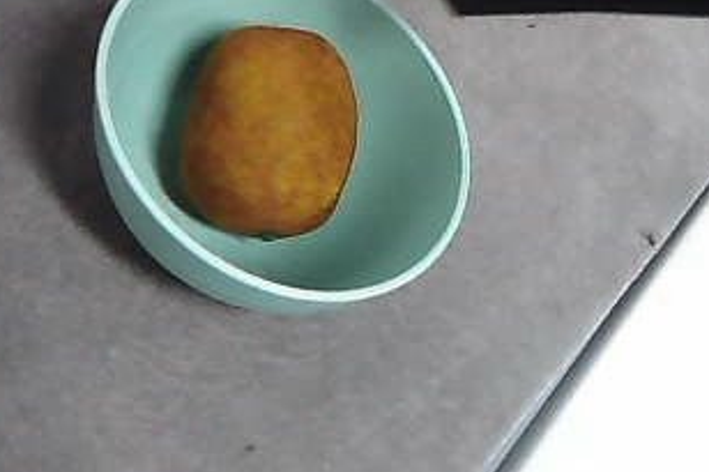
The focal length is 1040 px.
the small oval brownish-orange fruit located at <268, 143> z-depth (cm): 31.9
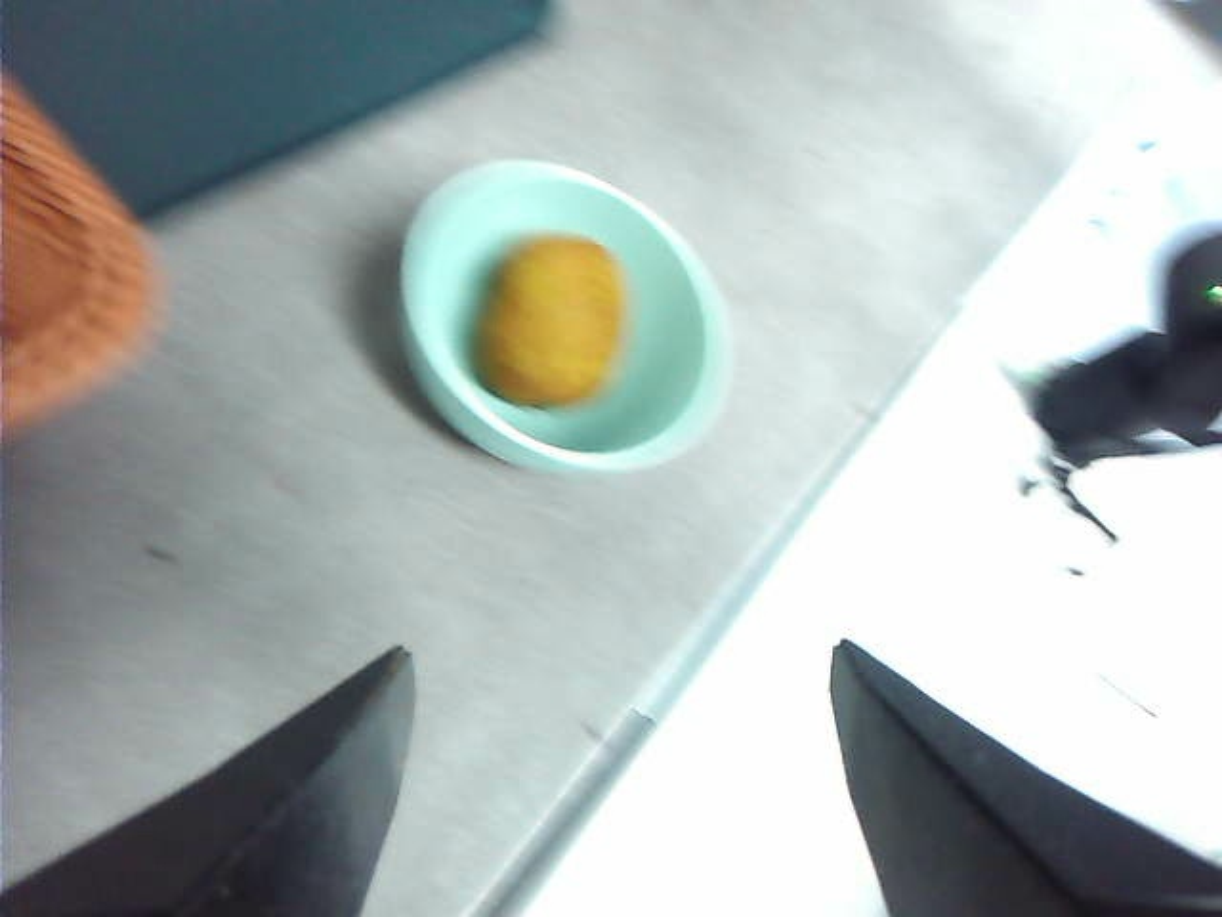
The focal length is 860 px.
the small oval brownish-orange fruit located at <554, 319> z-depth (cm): 31.6
